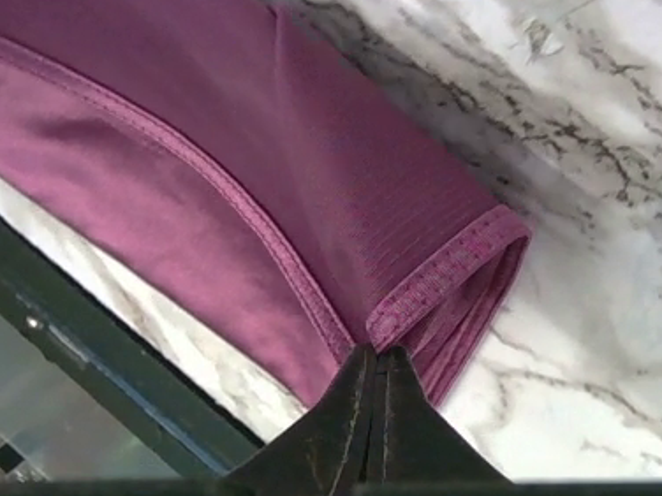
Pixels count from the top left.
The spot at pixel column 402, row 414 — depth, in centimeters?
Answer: About 10.2 cm
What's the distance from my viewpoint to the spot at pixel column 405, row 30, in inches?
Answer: About 6.3 in
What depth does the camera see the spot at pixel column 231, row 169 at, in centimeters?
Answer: About 20.6 cm
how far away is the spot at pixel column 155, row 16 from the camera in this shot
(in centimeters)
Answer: About 19.9 cm
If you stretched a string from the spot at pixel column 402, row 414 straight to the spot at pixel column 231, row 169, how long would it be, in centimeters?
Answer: About 12.1 cm
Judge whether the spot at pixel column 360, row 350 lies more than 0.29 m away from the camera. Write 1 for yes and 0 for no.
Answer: 0
